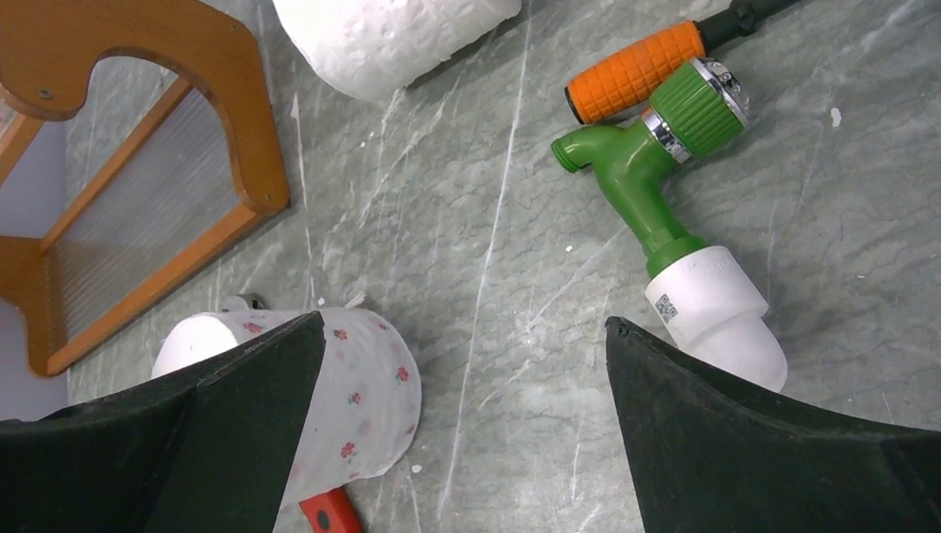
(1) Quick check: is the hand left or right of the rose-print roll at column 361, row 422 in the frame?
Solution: Right.
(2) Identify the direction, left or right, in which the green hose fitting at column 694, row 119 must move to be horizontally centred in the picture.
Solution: Left.
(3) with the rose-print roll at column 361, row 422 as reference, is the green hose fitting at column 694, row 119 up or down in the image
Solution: Up.
